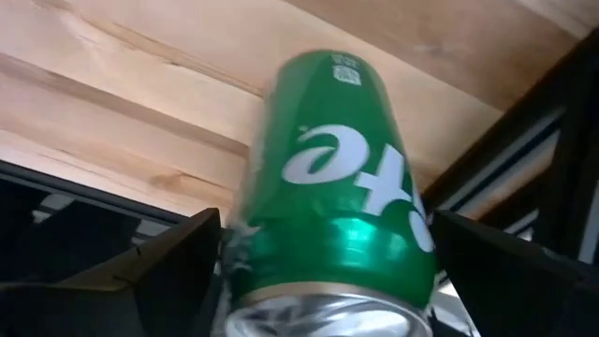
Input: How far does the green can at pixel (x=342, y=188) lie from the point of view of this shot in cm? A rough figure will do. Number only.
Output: 8
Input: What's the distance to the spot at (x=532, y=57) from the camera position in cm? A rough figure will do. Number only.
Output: 15
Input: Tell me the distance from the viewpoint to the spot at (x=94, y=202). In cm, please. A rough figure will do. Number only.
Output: 24
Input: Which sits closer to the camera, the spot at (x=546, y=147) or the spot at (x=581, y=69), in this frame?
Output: spot at (x=581, y=69)
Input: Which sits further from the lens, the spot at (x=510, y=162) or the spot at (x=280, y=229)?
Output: spot at (x=510, y=162)
